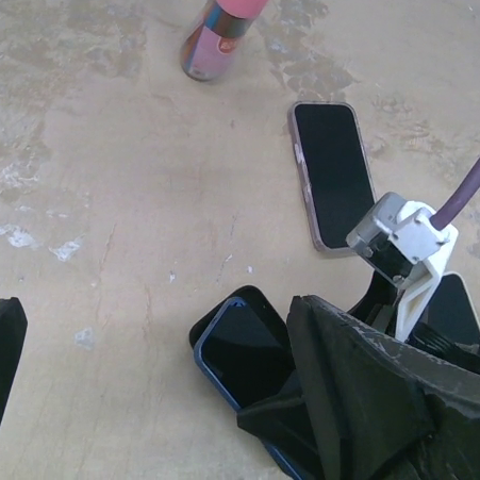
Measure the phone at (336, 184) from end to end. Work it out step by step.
Physical span ≈ 15.2 cm
Opposite edges: (320, 102), (350, 253)
Span in the image = √((350 - 320)² + (253 - 102)²) = 154 px
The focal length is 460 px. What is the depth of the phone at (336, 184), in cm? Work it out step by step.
Distance from the camera = focal length · physical span / span in the image = 460 · 15.2 / 154 = 45.4 cm
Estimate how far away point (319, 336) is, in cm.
12.4
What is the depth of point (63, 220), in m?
0.363
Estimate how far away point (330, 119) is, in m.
0.452
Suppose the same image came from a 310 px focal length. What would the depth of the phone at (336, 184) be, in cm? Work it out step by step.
Distance from the camera = focal length · physical span / span in the image = 310 · 15.2 / 154 = 30.6 cm
